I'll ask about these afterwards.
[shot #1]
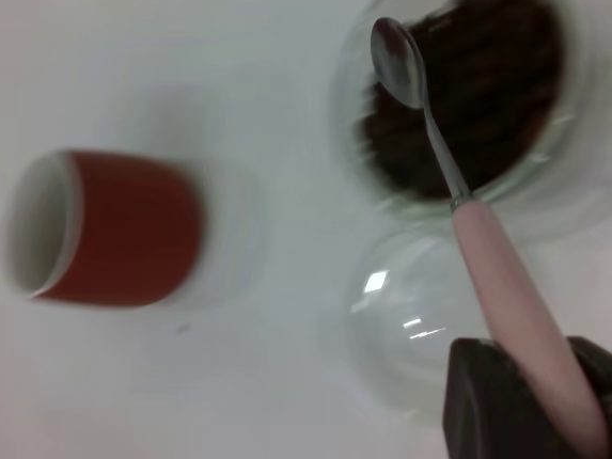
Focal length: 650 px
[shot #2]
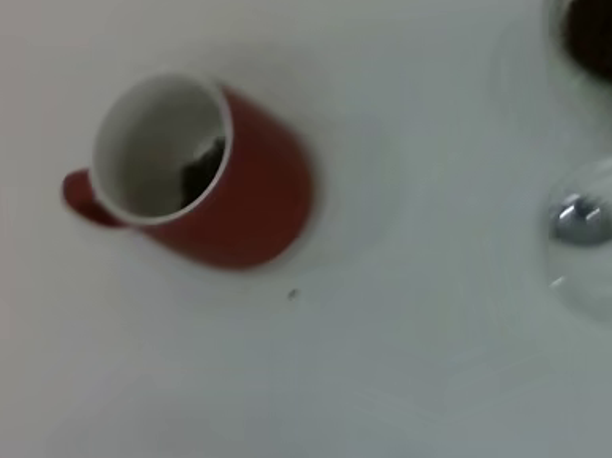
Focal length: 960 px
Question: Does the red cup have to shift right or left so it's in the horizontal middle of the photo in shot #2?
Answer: right

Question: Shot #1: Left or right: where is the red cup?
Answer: left

